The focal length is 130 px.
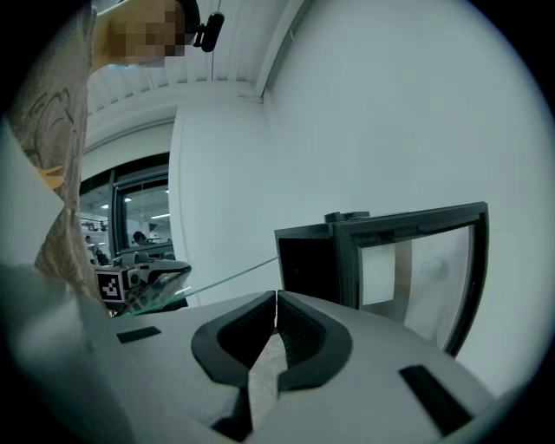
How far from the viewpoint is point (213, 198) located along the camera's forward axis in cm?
104.4

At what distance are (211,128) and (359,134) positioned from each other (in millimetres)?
1323

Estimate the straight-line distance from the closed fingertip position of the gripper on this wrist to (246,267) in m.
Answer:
1.06

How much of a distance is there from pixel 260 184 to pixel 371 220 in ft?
3.73

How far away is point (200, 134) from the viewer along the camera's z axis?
1.04m

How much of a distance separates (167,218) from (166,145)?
2.687 feet

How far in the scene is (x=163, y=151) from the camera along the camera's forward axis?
1.05 m

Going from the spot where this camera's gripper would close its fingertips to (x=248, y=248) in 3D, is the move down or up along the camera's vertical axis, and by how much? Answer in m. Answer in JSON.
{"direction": "down", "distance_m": 0.164}

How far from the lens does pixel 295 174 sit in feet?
3.44

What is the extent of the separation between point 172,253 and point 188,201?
509 millimetres

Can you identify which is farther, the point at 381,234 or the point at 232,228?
the point at 232,228

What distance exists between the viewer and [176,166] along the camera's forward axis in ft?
3.10

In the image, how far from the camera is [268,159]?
1255 millimetres

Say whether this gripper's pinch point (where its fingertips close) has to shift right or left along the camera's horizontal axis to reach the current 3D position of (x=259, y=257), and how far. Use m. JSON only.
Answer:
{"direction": "left", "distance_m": 0.152}

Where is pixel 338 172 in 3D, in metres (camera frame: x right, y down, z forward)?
(0.338, -0.285, 0.664)

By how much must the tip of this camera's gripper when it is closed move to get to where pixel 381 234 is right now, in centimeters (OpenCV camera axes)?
(15.8, -3.7, 5.5)

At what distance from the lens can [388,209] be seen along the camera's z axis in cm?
45.3

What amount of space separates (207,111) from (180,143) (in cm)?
50.0

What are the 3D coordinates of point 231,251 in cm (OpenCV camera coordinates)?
(-38.4, 23.3, 105.5)

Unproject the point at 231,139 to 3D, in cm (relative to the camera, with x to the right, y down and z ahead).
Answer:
(-46.5, -84.0, 113.9)

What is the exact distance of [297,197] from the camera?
1.06m

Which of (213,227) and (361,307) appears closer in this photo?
(361,307)

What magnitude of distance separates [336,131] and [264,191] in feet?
2.56

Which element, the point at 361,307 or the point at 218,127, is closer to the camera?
the point at 361,307

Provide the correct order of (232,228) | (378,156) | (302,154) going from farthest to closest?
(232,228)
(302,154)
(378,156)

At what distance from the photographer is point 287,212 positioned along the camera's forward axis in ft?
3.92

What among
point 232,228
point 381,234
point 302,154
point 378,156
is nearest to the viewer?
point 381,234
